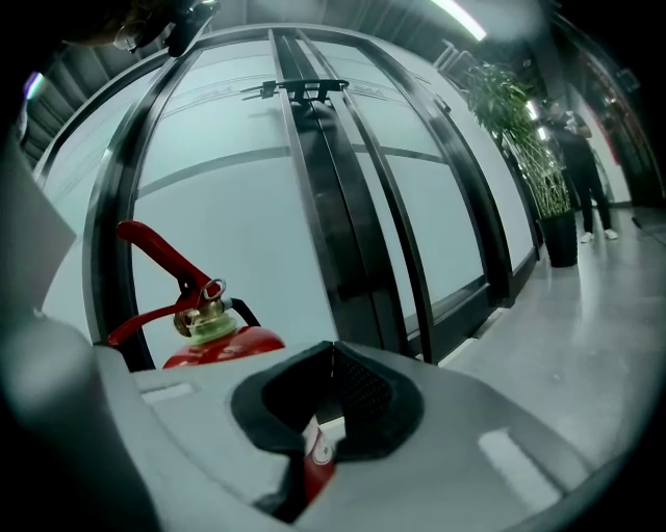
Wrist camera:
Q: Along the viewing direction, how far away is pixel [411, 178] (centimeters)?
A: 56.1cm
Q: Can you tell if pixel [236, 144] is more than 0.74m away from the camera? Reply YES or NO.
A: NO
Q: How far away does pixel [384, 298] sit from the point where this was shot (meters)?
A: 0.447m
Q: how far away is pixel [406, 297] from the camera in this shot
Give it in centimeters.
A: 47.6cm
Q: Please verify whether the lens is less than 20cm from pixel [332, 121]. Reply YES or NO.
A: NO
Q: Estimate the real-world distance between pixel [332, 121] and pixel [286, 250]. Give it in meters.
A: 0.543m
